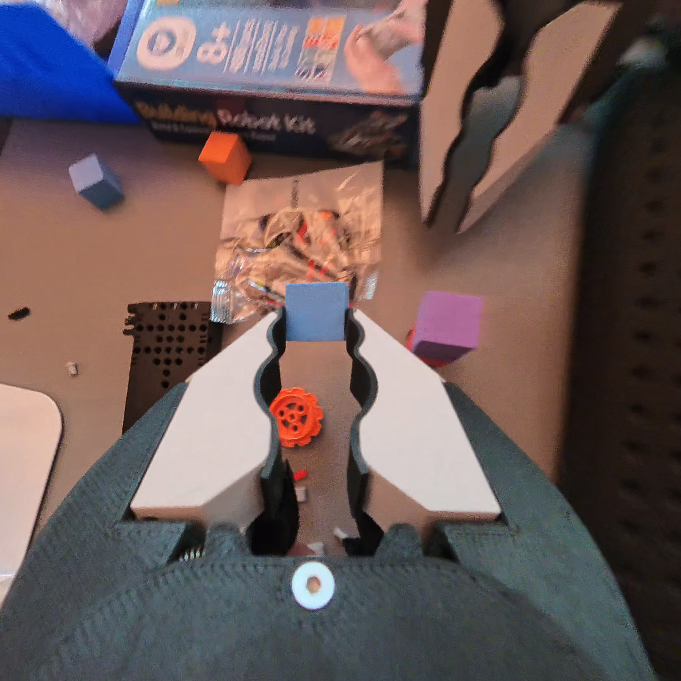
Q1. What's the depth to pixel column 274, row 185? In m, please.
A1. 0.27

Q2. What's the length of the vector from pixel column 339, row 551 to pixel column 145, row 105? In m, please.
A2. 0.35

Q3. Estimate how far from the lens pixel column 145, row 105 is. In m, please.
A3. 0.25

Q4. What's the camera's distance to pixel column 339, row 551? In m, please.
A4. 0.22

Q5. Say the depth of pixel column 109, row 390. In m, please.
A5. 0.25

Q6. So how far away from us is pixel column 326, row 41 in this picture? In m, please.
A6. 0.23

